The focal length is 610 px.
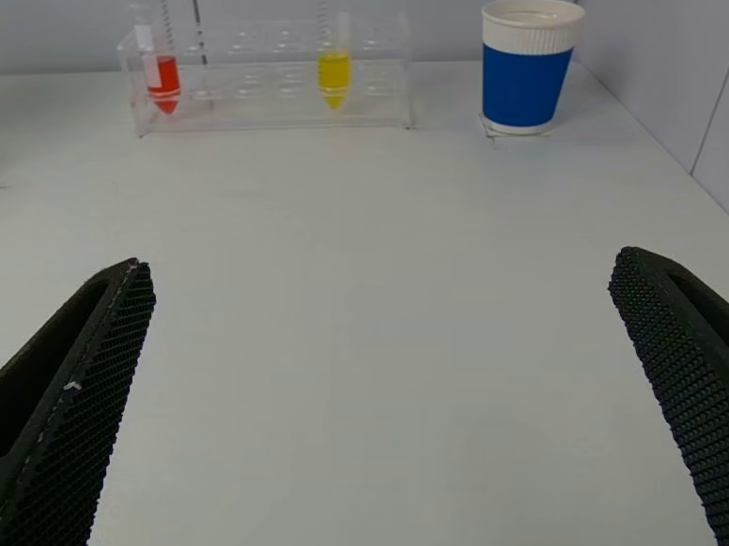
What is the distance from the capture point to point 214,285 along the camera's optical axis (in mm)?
352

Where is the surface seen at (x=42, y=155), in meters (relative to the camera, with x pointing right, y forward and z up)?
(-0.265, 0.493, 0.097)

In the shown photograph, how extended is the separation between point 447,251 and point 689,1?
0.898 feet

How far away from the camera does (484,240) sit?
0.390 meters

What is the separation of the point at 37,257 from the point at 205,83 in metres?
0.306

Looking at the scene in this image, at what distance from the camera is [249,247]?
1.261 feet

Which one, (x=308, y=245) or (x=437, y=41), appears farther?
(x=437, y=41)

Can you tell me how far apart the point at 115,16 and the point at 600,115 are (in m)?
0.498

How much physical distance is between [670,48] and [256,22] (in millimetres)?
399

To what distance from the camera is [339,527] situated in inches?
8.99

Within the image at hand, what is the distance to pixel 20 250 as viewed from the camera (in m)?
0.381

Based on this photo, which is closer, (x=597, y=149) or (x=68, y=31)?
(x=597, y=149)

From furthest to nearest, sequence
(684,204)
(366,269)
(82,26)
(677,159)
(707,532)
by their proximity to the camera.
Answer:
(82,26) → (677,159) → (684,204) → (366,269) → (707,532)

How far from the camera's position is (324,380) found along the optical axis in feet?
0.956

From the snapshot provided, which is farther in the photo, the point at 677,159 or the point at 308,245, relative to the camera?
the point at 677,159

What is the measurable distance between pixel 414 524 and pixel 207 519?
0.262 ft

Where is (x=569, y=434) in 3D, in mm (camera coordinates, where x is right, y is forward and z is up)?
(88, 265, -70)

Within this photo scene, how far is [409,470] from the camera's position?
0.249 metres

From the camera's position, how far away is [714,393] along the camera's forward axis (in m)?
0.089

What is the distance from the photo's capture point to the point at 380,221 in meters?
0.407

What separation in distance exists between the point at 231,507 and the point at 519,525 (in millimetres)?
111

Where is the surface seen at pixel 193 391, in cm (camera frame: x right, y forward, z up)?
(-8.1, 28.4, -5.6)

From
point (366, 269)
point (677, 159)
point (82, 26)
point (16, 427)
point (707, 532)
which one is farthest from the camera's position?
point (82, 26)
